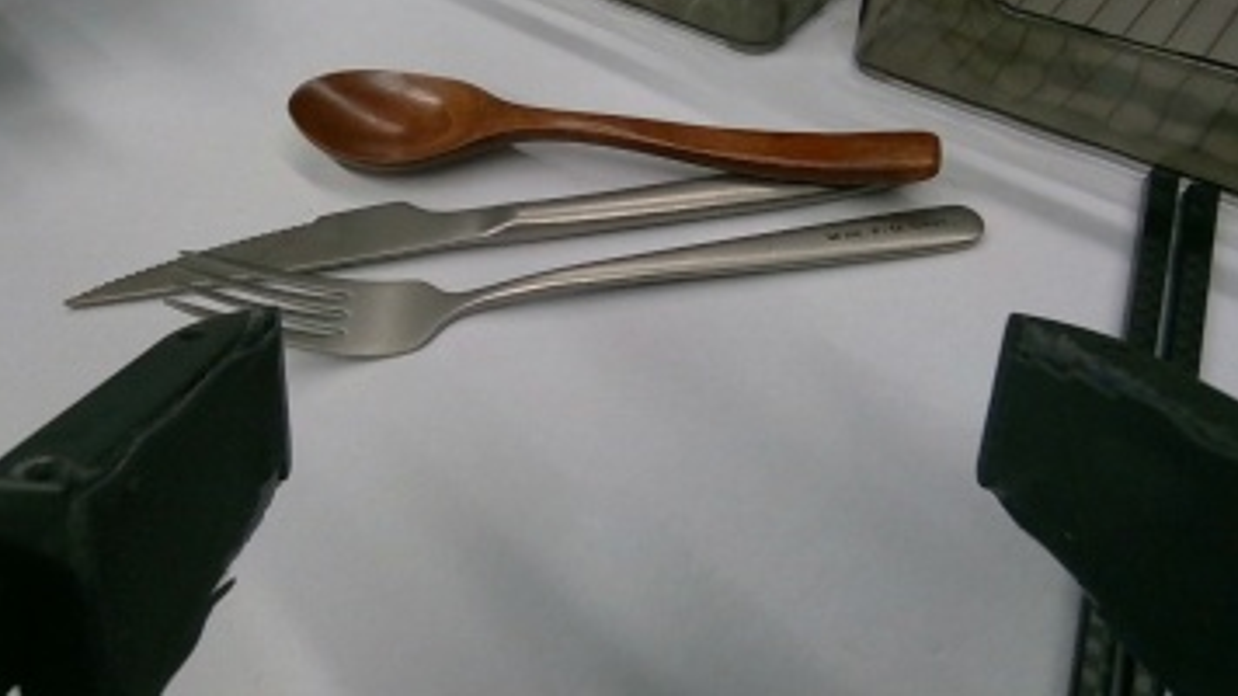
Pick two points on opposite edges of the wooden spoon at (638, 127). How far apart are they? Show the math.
Actual size ~ 17.5 cm
Opposite edges: (293, 119), (929, 134)
Size in the image = sqrt((929 - 293)**2 + (134 - 119)**2) = 636 px
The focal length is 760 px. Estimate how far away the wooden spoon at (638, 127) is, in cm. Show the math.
Depth = focal length * actual size / size in the image = 760 * 17.5 / 636 = 20.9 cm
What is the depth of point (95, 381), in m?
0.189
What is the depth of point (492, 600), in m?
0.140
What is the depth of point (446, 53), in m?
0.265
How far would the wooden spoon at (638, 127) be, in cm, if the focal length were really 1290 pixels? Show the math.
Depth = focal length * actual size / size in the image = 1290 * 17.5 / 636 = 35.5 cm
